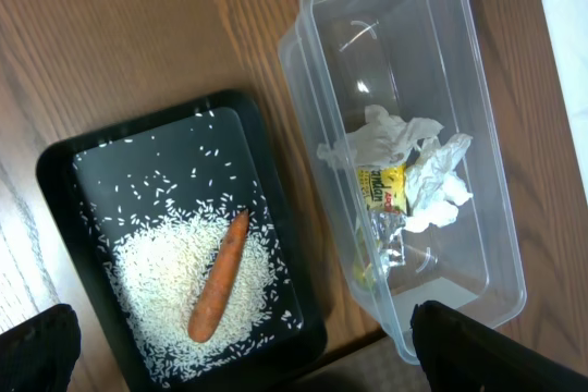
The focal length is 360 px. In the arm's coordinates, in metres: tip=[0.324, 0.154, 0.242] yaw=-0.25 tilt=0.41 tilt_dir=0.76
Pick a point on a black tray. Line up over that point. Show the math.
Black tray: pixel (92, 162)
Where the gripper would land: (182, 202)
Gap right in the image ~ -0.080 m
Gap up in the image ~ 0.037 m
Image right, in the arm's axes = (cos(yaw), sin(yaw)) = (cos(-0.25), sin(-0.25)) = (0.969, -0.247)
Image up, in the arm's axes = (-sin(yaw), cos(yaw)) = (0.247, 0.969)
Move = gap right * image right + gap up * image up = -0.080 * (0.969, -0.247) + 0.037 * (0.247, 0.969) = (-0.068, 0.056) m
New position = tip + move = (0.324, 0.154) + (-0.068, 0.056) = (0.256, 0.210) m
Length of the move = sqrt((-0.068)**2 + 0.056**2) = 0.088 m
Lined up already (within 0.02 m)? 0.088 >= 0.02, so no
